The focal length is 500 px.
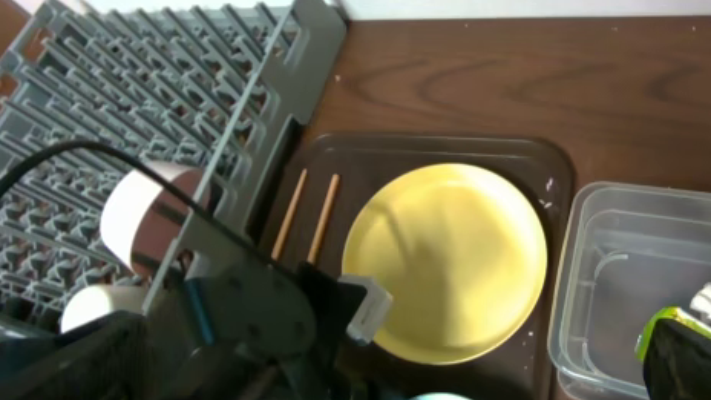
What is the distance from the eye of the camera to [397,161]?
20.69 inches

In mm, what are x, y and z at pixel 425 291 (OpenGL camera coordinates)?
(64, -83, -452)

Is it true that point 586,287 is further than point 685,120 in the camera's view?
No

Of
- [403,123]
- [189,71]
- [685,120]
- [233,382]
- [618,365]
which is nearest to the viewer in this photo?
[233,382]

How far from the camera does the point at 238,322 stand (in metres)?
0.235

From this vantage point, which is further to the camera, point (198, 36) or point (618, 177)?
point (198, 36)

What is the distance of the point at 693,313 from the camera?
0.337 meters

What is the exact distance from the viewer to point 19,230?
68.6cm

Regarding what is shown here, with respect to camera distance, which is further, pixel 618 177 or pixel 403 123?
pixel 403 123

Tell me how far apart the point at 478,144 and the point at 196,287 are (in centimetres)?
33.8

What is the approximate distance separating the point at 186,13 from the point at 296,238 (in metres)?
0.382

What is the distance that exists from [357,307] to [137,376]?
25.2 cm

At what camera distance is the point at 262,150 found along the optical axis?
54.7cm

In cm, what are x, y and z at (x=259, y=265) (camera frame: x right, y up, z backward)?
(-5.0, -3.5, -27.2)

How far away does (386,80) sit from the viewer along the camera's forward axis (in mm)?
590

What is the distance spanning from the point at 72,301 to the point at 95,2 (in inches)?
22.72

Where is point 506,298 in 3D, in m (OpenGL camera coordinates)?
(0.129, -0.083, -0.418)

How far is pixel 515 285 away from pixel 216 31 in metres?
0.506

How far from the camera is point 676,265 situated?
1.241ft

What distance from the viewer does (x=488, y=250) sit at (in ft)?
1.457

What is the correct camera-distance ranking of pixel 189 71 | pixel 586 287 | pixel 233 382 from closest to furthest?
pixel 233 382, pixel 586 287, pixel 189 71

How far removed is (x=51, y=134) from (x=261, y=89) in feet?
1.389

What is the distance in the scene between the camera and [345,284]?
347 millimetres
